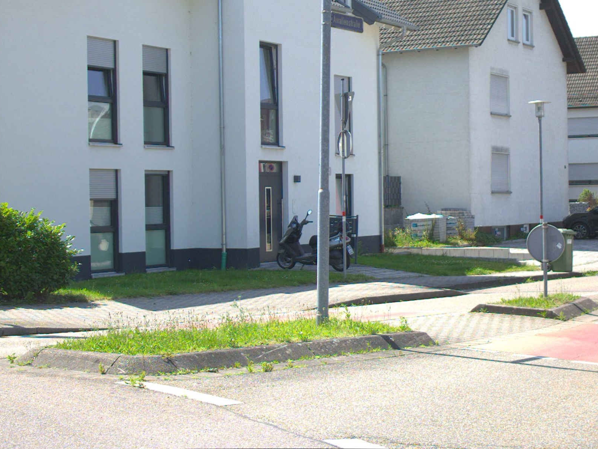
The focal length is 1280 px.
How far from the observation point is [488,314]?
19.1 metres

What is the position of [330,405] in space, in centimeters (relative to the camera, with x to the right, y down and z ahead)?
(25, 138, 989)

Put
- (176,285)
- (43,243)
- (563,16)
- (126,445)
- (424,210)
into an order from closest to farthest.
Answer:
1. (126,445)
2. (43,243)
3. (176,285)
4. (424,210)
5. (563,16)

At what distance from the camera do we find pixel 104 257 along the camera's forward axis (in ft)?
90.3

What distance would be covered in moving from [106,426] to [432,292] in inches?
638

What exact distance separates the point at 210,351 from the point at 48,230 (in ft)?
30.9

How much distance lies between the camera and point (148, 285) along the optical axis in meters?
23.3

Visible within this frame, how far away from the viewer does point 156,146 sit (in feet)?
93.9

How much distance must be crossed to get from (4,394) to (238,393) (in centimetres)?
185

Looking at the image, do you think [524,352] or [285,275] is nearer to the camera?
[524,352]

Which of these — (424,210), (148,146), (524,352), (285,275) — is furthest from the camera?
(424,210)

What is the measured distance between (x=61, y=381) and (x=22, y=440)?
8.82 ft

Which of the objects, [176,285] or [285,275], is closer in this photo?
[176,285]

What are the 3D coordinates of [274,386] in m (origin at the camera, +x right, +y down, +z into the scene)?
(-0.21, 1.36, 10.86)

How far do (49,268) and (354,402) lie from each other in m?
11.5

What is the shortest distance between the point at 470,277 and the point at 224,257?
226 inches

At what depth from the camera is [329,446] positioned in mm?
8269

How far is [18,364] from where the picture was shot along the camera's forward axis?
12202 mm

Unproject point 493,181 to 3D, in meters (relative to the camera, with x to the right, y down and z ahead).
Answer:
(6.88, -1.52, 45.40)

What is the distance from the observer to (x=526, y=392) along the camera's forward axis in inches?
440

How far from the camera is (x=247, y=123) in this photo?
29.6 metres

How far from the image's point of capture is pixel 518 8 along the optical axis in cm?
4745

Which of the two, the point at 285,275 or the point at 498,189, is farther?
the point at 498,189
